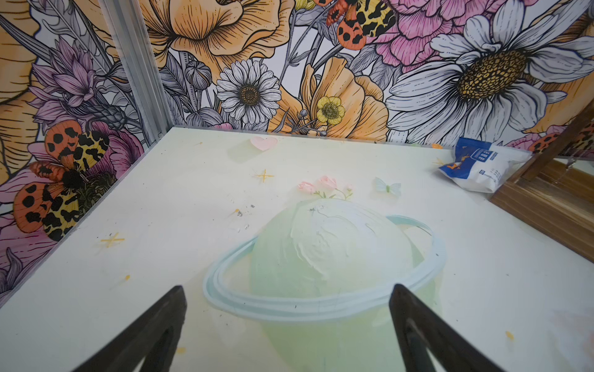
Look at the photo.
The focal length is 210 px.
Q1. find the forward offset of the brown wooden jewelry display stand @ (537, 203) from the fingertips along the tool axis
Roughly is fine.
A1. 17 cm

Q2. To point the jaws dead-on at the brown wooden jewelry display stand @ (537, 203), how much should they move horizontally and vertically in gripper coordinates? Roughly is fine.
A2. 32 cm right; 6 cm down

